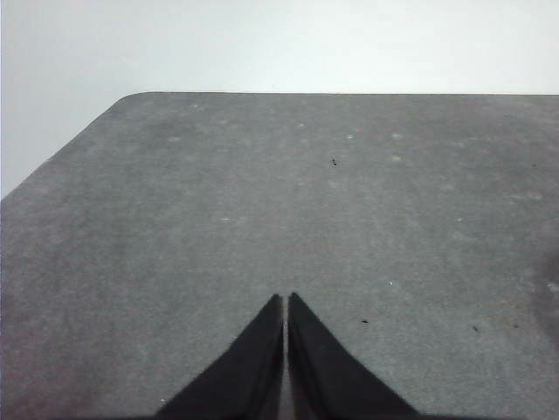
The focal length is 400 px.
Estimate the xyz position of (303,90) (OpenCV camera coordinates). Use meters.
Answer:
(0.031, -0.211, 0.700)

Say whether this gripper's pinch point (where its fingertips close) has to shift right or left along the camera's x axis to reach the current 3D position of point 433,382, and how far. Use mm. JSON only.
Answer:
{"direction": "right", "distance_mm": 85}

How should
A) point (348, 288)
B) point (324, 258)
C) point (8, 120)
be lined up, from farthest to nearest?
point (8, 120) > point (324, 258) > point (348, 288)

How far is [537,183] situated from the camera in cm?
43.4

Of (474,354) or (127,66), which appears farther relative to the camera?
(127,66)

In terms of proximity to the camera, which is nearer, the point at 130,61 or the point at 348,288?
the point at 348,288

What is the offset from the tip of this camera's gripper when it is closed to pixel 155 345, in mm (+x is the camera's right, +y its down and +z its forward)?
(-84, 56, 129)

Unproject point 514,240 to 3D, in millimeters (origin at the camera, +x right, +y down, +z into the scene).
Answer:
(200, 26, 348)

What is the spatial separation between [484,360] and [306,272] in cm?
13.2

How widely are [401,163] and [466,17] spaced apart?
0.34m

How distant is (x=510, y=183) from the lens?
0.43 m

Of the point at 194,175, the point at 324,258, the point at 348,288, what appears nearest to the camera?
the point at 348,288

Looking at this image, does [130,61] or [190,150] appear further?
[130,61]

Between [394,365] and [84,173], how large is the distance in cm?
38.0

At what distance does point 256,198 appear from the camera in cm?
40.4

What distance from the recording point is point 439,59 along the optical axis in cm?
67.5

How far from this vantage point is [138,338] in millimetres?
257

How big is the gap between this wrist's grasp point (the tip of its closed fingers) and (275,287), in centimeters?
17.5

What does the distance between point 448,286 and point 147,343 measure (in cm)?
21.7

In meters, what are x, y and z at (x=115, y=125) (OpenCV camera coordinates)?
(-0.243, -0.121, 0.570)

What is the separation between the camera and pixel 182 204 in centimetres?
39.3

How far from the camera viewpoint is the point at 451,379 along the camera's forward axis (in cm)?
23.4

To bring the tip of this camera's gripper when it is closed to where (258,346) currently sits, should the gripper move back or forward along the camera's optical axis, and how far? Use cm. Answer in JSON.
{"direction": "back", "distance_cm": 3.4}

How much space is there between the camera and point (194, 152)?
49.3 cm

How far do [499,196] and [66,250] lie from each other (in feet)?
1.35

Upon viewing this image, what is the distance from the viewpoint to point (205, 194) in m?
0.41

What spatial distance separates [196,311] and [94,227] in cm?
14.8
